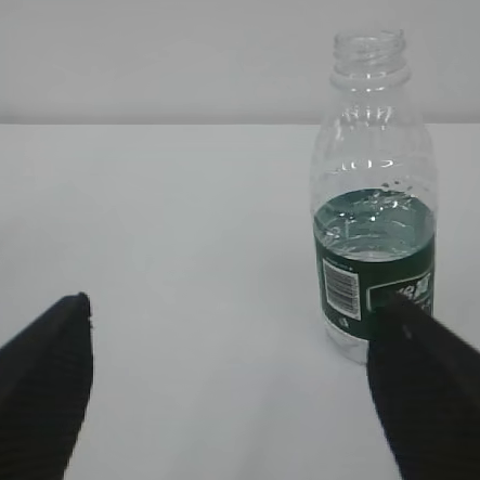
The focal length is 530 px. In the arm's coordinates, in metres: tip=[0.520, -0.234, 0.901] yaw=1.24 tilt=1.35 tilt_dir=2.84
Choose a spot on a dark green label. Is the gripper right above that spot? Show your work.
Dark green label: pixel (376, 285)
Spot straight below the gripper: below the picture
Offset right in the picture ≈ 0.064 m
Offset up in the picture ≈ 0.097 m
Picture right, in the arm's axes = (cos(yaw), sin(yaw)) = (cos(1.24), sin(1.24)) = (0.325, 0.946)
Picture up, in the arm's axes = (-sin(yaw), cos(yaw)) = (-0.946, 0.325)
Move = offset right × picture right + offset up × picture up = 0.064 × (0.325, 0.946) + 0.097 × (-0.946, 0.325) = (-0.071, 0.092) m
Goal = tip + move = (0.520, -0.234) + (-0.071, 0.092) = (0.449, -0.142) m
Length of the move = √((-0.071)² + 0.092²) = 0.116 m
Lined up (within 0.02 m)? 0.116 ≥ 0.02, so no
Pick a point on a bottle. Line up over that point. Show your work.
Bottle: pixel (376, 220)
Spot straight below the gripper: below the picture
Offset right in the picture ≈ 0.064 m
Offset up in the picture ≈ 0.108 m
Picture right, in the arm's axes = (cos(yaw), sin(yaw)) = (cos(1.24), sin(1.24)) = (0.325, 0.946)
Picture up, in the arm's axes = (-sin(yaw), cos(yaw)) = (-0.946, 0.325)
Move = offset right × picture right + offset up × picture up = 0.064 × (0.325, 0.946) + 0.108 × (-0.946, 0.325) = (-0.081, 0.096) m
Goal = tip + move = (0.520, -0.234) + (-0.081, 0.096) = (0.439, -0.138) m
Length of the move = √((-0.081)² + 0.096²) = 0.126 m
Lined up before the move (within 0.02 m)? 0.126 ≥ 0.02, so no
